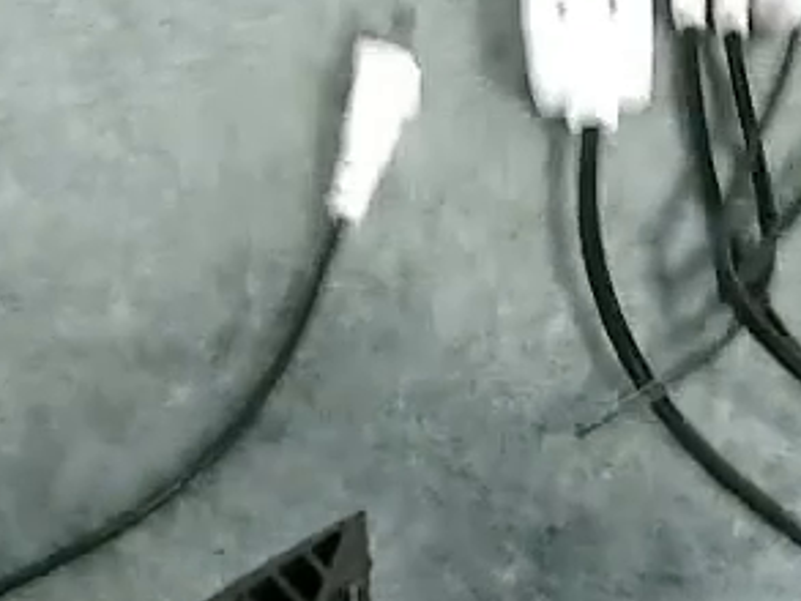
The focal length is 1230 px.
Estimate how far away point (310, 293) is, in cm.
27.2
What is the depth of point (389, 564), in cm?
25.5
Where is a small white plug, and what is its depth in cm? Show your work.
Position in the image: (384, 66)
Opposite edges: (359, 221), (393, 42)
Size in pixels = √((393 − 359)² + (221 − 42)²) = 182 px
Physical size ≈ 4.1 cm
Distance from the camera = focal length × physical size ÷ size in pixels = 1230 × 4.1 ÷ 182 = 27.7 cm
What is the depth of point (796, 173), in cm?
28.8
